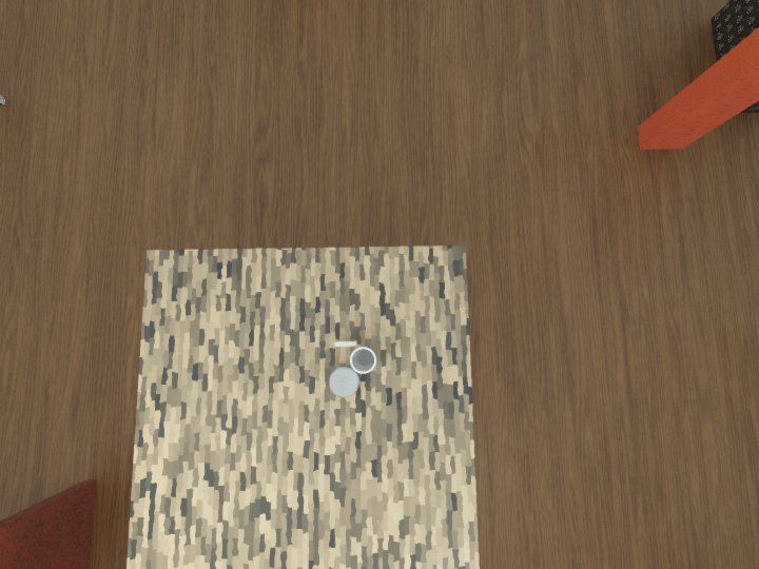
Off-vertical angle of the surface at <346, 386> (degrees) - 90 degrees
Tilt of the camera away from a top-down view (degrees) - 8 degrees
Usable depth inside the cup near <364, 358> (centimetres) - 10 centimeters
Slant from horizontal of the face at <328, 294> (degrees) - 0 degrees
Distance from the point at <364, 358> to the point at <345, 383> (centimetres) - 9 centimeters
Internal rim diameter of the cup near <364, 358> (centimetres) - 6 centimeters
